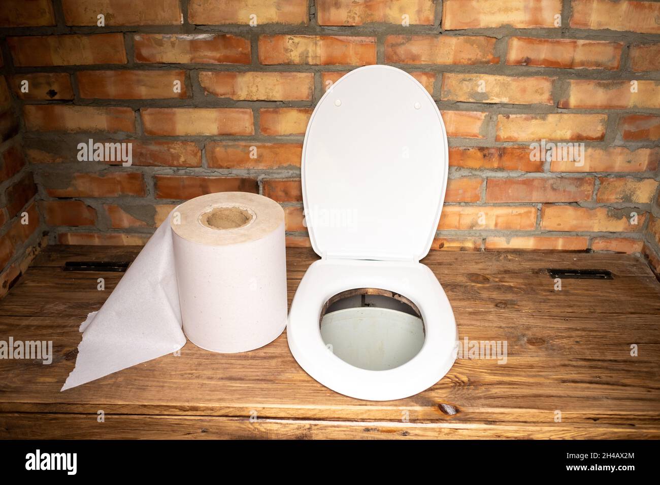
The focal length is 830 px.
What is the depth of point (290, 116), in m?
1.763
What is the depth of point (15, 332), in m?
1.621
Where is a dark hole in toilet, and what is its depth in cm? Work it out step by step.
Pixel: (371, 327)
Opposite edges: (319, 318), (424, 336)
Apparent span = √((424 - 319)² + (336 - 318)²) = 107 px
Real span ≈ 22.6 cm
Distance = focal length · real span / apparent span = 830 · 22.6 / 107 = 175.3 cm
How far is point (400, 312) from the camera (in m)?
1.716
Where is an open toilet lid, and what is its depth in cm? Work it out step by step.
Pixel: (374, 167)
Opposite edges: (369, 258), (381, 65)
Apparent span = √((381 - 369)² + (258 - 65)²) = 193 px
Real span ≈ 38.9 cm
Distance = focal length · real span / apparent span = 830 · 38.9 / 193 = 167.3 cm
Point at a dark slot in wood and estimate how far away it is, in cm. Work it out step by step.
Pixel: (96, 266)
Opposite edges: (64, 266), (127, 266)
Apparent span = 127 - 64 = 63 px
Real span ≈ 14.0 cm
Distance = focal length · real span / apparent span = 830 · 14.0 / 63 = 184.4 cm
